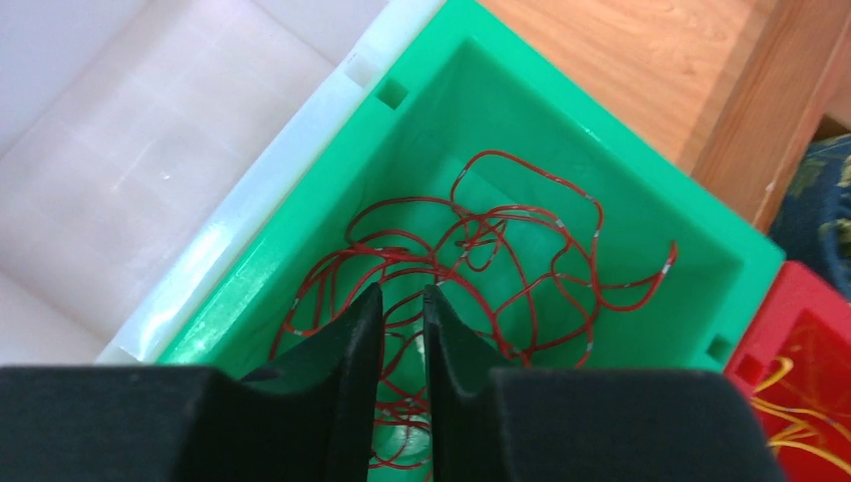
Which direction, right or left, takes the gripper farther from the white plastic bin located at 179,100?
right
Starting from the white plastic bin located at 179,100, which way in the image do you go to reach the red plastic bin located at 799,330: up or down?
down
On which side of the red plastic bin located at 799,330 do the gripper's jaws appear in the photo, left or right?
left
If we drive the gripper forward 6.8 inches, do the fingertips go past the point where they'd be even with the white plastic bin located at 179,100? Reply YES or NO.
YES
